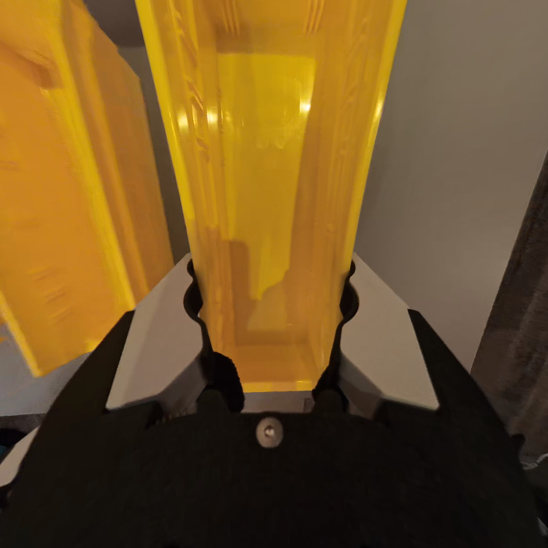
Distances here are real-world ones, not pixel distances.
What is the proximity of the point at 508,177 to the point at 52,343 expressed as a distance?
552mm

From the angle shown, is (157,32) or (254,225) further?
(254,225)

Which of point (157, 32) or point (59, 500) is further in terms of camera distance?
point (157, 32)

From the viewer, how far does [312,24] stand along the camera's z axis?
15.0 centimetres

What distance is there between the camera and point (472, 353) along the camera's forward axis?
39.3 centimetres

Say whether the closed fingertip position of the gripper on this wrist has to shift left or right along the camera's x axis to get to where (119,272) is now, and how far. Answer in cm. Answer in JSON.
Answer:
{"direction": "left", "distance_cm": 12.2}

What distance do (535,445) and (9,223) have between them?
8.562ft

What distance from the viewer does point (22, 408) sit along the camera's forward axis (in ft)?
1.279

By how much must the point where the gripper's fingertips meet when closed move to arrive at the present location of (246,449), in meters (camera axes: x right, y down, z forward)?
(-0.005, 0.051, -0.105)

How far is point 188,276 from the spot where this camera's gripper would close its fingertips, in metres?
0.062

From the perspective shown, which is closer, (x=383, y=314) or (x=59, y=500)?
(x=59, y=500)

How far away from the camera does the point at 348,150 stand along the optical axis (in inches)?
4.68

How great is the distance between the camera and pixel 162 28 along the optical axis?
88 millimetres

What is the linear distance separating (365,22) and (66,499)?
18.5 centimetres

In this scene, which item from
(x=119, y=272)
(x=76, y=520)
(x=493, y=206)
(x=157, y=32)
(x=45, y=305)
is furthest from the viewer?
(x=493, y=206)

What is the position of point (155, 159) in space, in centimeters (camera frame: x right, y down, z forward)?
(-13.7, -13.2, 26.5)

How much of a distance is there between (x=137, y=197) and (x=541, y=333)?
5.978 ft

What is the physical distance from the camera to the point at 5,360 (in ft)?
1.158

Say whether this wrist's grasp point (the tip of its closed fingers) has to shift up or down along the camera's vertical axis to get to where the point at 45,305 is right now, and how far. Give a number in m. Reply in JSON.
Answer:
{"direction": "down", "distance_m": 0.046}

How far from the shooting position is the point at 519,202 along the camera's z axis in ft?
0.992

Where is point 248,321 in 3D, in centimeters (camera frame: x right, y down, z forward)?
(-2.6, 4.9, 23.5)

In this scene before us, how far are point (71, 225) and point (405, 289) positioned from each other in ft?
1.410

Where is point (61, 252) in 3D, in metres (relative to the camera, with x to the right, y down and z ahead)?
(-0.219, -0.022, 0.237)

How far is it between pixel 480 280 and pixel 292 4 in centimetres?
39.8

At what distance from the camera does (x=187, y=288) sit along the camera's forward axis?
0.098 m

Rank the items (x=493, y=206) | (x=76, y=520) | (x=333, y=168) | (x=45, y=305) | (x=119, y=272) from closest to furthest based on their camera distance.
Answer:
(x=76, y=520), (x=333, y=168), (x=119, y=272), (x=45, y=305), (x=493, y=206)

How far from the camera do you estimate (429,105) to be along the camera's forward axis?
25.9 centimetres
